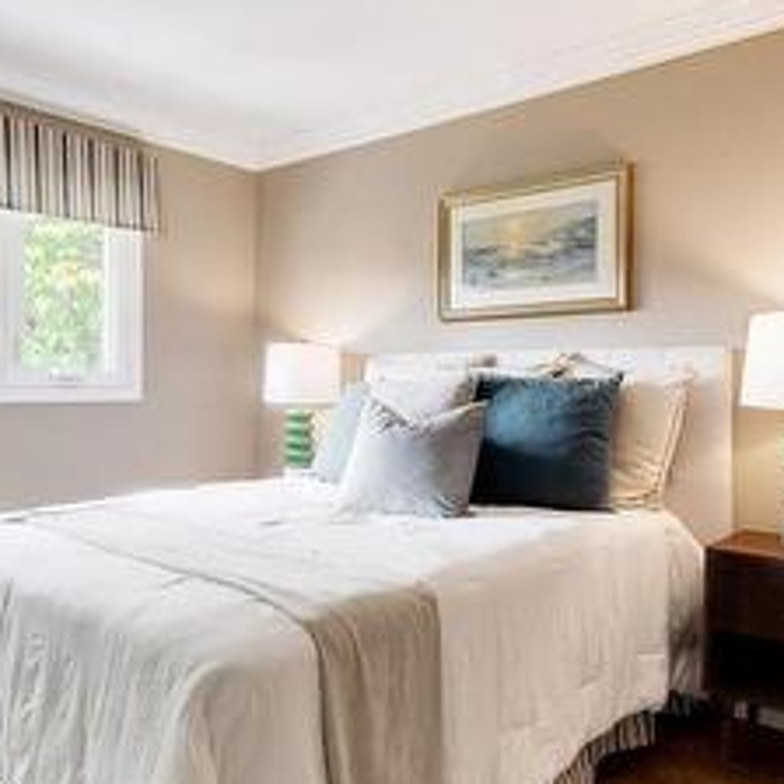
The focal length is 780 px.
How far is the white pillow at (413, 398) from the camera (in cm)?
265.8
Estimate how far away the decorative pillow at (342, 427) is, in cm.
289.5
